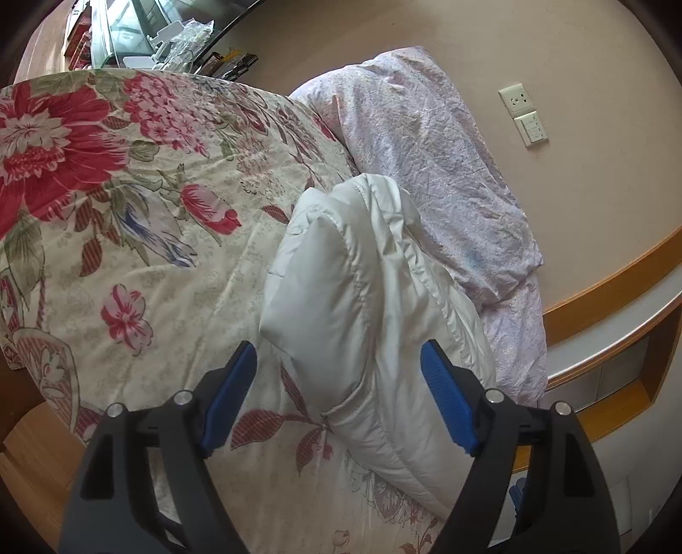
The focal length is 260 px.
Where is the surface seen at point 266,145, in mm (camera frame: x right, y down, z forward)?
(-73, -132, 228)

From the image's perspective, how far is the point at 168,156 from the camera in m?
0.125

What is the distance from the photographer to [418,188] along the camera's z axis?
1.566ft

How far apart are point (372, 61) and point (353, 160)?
263mm

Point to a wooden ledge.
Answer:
(617, 307)

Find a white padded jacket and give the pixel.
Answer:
[362, 298]

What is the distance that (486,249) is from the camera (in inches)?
20.20

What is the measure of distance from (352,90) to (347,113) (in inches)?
2.17

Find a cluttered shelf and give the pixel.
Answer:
[170,38]

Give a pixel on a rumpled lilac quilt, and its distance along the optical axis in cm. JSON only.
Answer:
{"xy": [426, 149], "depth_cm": 47.5}

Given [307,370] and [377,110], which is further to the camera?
[377,110]

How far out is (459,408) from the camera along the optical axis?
7.6cm

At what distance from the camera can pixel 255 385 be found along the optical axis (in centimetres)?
12.8

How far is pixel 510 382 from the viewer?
596 mm

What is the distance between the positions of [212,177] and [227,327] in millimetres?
103

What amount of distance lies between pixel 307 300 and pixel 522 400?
3.150 feet

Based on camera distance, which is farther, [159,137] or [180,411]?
[159,137]

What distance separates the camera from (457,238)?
0.512 m

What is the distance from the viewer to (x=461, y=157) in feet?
1.520

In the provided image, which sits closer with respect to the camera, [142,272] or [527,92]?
[142,272]

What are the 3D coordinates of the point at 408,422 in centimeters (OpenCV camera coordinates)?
(4.0, 8.3, 13.1)

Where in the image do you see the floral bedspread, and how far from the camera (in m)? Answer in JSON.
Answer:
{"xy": [149, 212], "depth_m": 0.106}
